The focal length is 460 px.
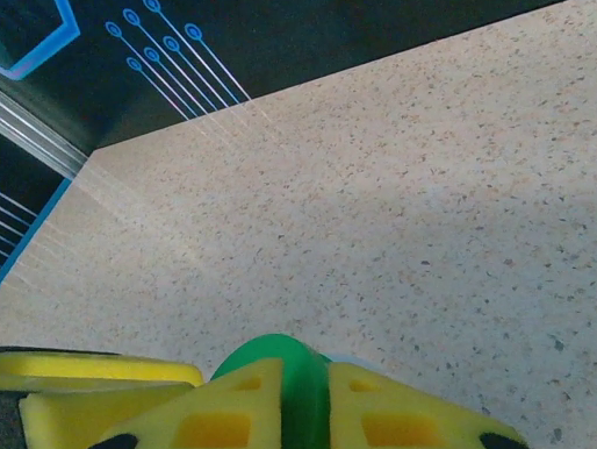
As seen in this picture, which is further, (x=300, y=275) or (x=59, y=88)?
(x=59, y=88)

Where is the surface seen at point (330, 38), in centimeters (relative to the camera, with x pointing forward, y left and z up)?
(36.4, -2.6, 15.0)

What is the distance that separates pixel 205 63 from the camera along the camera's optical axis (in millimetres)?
446

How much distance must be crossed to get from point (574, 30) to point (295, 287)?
0.218 meters

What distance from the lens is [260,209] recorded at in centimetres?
34.0

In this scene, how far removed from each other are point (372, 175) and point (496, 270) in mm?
108

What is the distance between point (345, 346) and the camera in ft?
0.746

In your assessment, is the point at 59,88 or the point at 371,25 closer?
the point at 371,25

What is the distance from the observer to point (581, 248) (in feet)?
0.607

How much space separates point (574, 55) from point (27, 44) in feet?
1.873

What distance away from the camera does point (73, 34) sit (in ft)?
1.592

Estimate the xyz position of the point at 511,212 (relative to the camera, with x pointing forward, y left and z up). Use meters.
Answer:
(0.213, -0.101, 0.006)

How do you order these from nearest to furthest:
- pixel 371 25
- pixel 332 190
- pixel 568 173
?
pixel 568 173, pixel 332 190, pixel 371 25

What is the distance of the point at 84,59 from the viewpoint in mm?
520

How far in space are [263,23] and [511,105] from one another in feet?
0.721

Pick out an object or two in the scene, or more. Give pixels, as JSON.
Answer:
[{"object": "green cap", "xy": [275, 353]}]

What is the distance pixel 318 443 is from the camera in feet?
0.293

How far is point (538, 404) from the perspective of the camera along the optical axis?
16.4 centimetres
